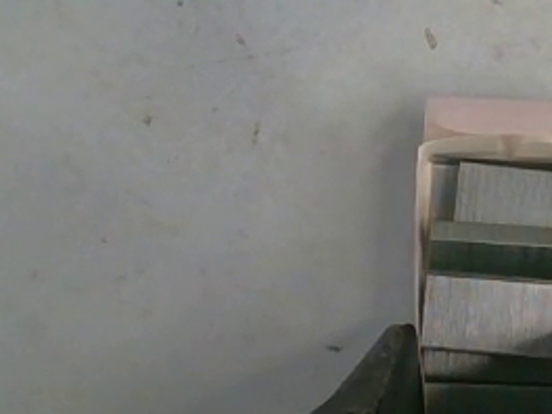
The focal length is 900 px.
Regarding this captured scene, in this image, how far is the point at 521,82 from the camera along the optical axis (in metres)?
0.16

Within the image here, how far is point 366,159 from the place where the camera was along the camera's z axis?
162 mm

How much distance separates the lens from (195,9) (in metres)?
0.17

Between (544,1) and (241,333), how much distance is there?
0.08m

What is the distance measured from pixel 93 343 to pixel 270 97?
5.3 cm

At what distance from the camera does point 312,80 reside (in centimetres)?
16.7

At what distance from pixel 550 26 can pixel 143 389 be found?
0.317 ft

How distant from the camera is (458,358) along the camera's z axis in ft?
0.48

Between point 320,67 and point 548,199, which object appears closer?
point 548,199

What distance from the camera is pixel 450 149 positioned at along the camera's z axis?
153 millimetres

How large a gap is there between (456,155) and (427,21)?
2.8 centimetres

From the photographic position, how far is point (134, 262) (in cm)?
16.9

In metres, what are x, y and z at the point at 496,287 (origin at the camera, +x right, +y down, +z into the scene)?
(0.037, 0.013, 0.146)

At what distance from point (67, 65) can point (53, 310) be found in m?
0.04

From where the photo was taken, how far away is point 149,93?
0.572 ft

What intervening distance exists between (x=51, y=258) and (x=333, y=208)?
0.05m

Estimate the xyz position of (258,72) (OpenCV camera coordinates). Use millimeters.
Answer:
(-2, -24, 170)

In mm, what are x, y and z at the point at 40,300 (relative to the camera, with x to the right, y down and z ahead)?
(-39, 17, 172)

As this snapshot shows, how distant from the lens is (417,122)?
0.16 m
